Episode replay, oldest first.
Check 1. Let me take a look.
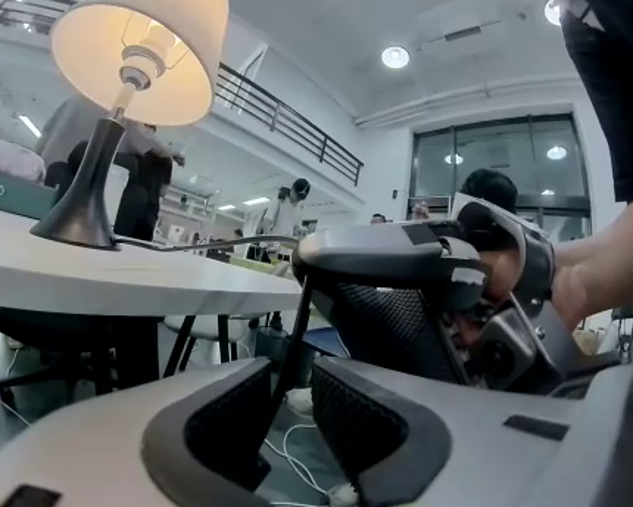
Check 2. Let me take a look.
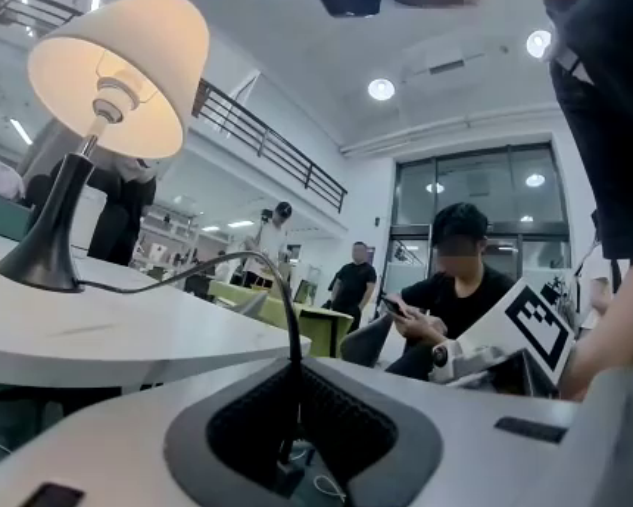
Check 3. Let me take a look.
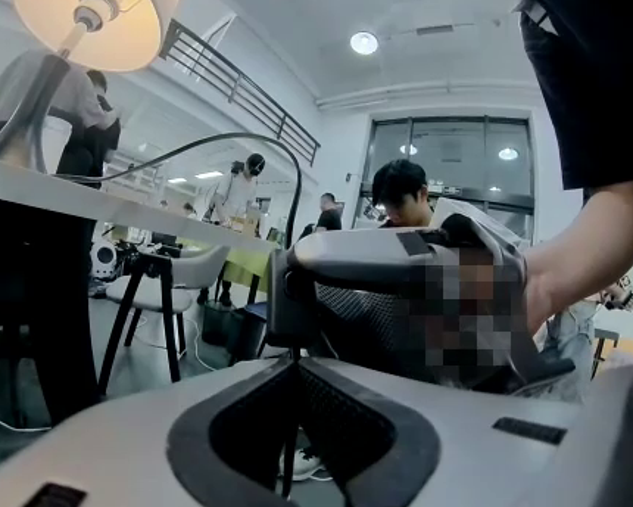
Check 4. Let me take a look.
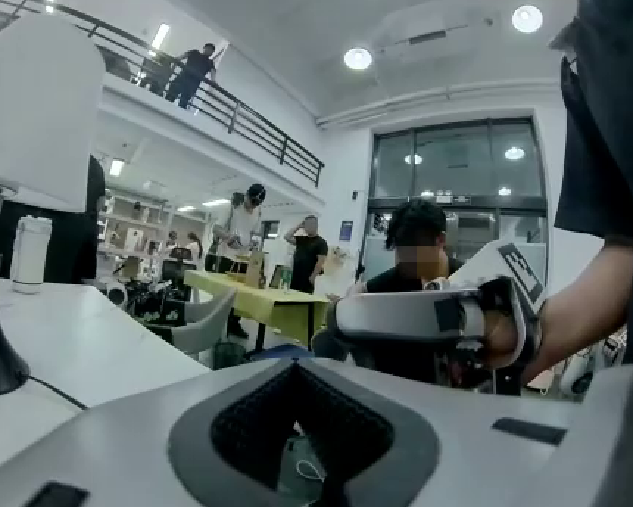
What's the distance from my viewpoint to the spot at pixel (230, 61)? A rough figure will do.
3.0 m

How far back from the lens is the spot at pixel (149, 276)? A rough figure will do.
2.5 m

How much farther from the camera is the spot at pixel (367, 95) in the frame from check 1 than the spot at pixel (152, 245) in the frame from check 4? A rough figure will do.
2.0 m

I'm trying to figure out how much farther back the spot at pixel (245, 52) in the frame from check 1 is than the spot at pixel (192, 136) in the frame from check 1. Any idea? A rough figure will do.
0.5 m

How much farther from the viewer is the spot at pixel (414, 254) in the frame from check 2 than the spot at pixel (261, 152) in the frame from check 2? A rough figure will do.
0.7 m

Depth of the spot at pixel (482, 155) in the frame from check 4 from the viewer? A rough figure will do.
3.6 m

